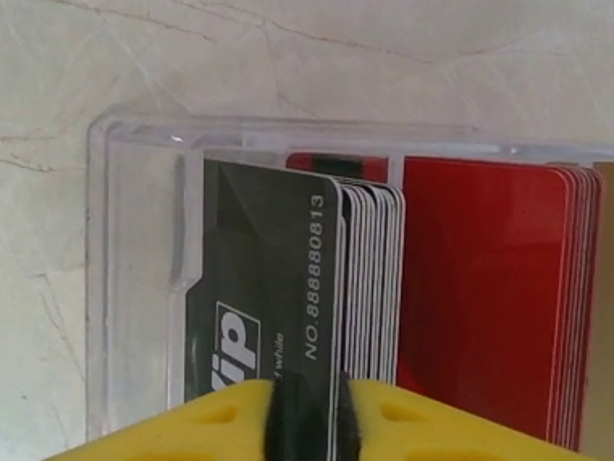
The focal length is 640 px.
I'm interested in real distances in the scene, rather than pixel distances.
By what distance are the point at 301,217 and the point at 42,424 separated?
92 millimetres

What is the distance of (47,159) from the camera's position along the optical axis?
13.8 cm

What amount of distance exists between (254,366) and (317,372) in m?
0.017

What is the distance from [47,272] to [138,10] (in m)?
0.062

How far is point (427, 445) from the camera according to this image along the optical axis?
0.237 ft

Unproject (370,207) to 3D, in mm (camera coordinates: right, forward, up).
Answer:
(9, 92, 3)

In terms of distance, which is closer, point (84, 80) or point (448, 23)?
point (84, 80)

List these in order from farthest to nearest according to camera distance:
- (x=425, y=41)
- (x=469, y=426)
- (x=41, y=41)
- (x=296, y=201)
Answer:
(x=425, y=41), (x=41, y=41), (x=296, y=201), (x=469, y=426)

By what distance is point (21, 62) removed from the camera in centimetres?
13.2

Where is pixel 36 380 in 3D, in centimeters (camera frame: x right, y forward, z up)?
(-6.1, 14.6, -3.4)

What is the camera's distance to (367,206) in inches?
3.60

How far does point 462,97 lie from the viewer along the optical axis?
0.163m

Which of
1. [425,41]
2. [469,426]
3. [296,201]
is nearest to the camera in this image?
[469,426]

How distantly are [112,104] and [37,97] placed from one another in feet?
0.051

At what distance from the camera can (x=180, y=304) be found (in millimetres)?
152

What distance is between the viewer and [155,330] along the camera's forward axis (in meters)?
0.151

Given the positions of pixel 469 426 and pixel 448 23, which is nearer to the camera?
pixel 469 426

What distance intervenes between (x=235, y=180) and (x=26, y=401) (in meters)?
0.079

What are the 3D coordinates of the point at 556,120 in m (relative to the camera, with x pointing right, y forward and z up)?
(0.068, 0.172, 0.030)

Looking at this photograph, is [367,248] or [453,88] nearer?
[367,248]

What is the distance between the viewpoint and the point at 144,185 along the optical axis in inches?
5.69

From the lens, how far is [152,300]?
0.150m
